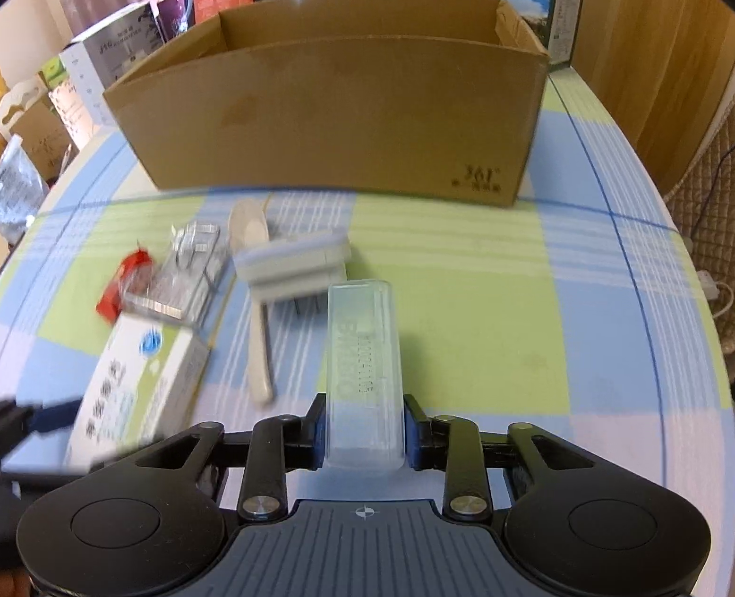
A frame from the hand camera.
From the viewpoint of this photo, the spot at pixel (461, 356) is 7.8 in away.
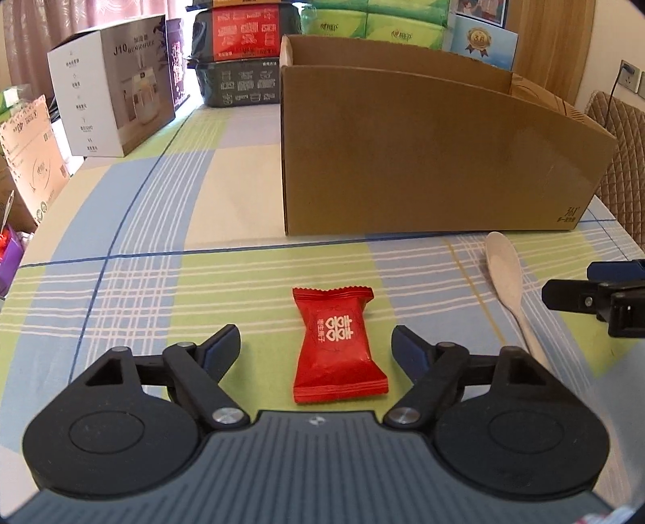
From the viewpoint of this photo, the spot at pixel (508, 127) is 6.5 in away.
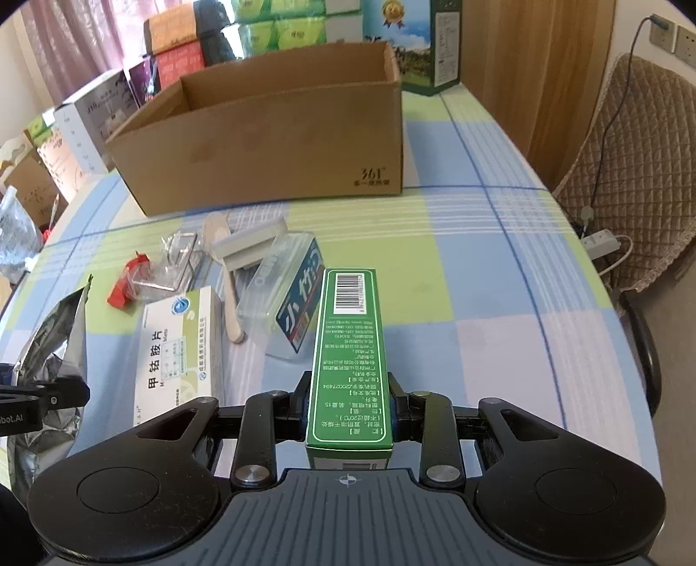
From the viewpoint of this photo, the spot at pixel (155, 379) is 8.3 in away.
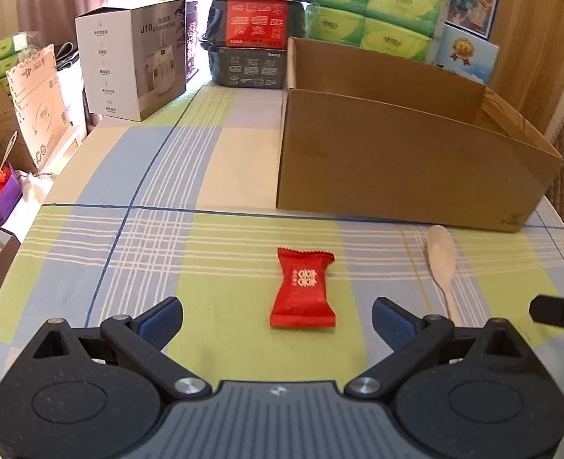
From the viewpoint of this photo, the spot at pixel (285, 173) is 10.5 in away.
